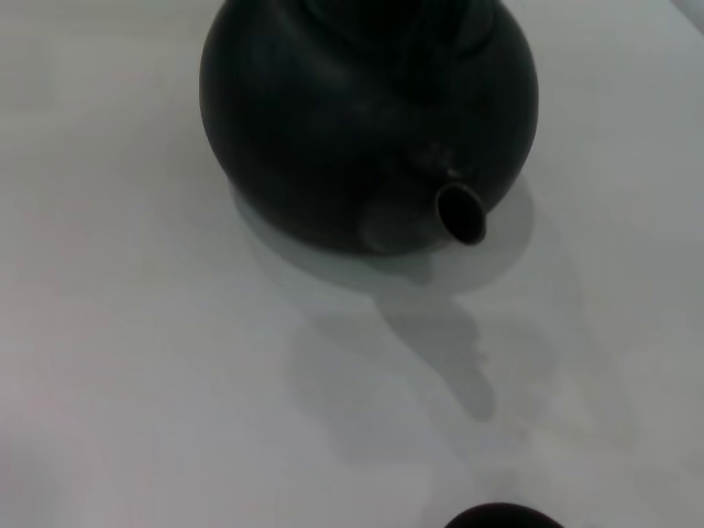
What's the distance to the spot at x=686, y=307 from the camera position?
279 millimetres

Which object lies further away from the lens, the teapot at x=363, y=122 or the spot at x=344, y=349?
the spot at x=344, y=349

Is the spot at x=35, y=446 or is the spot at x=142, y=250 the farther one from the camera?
the spot at x=142, y=250

